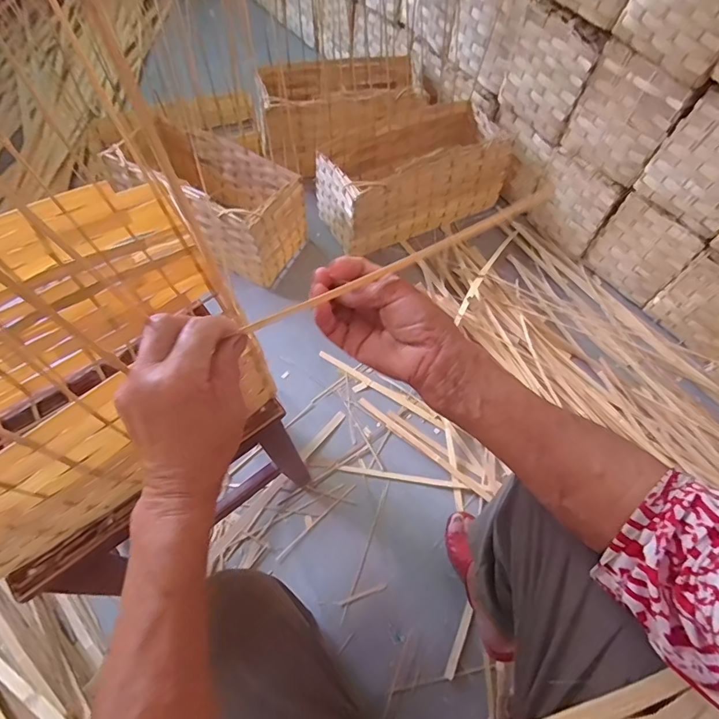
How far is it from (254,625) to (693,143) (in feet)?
3.321

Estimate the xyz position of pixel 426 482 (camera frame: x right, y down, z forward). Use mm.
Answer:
(128, 236, 872)

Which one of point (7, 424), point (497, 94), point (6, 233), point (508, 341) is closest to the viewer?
point (6, 233)

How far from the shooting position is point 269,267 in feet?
3.380

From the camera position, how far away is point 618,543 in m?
0.318

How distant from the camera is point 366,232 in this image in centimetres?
105.0

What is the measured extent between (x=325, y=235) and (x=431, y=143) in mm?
364

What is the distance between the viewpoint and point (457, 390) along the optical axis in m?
0.344

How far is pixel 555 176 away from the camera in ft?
3.545

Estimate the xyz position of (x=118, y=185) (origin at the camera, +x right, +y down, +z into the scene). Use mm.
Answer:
(-566, -409, 1064)

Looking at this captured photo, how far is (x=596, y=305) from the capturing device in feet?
3.497

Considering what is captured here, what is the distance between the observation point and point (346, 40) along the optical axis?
1.392 metres

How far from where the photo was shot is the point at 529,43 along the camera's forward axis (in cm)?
95.8

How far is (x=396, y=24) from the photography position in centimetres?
120.9

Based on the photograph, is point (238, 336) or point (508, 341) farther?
point (508, 341)

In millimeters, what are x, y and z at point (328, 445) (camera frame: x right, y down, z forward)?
(-63, 173, 911)

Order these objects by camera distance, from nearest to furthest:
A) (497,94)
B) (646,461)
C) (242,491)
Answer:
(646,461)
(242,491)
(497,94)

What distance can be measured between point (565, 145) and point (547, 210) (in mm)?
152

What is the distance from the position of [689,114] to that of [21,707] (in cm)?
142.1

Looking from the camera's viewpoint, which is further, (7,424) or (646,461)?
(7,424)

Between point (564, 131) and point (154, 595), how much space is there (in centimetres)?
111.8

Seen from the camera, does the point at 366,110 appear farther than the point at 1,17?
No

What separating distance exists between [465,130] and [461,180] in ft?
0.648
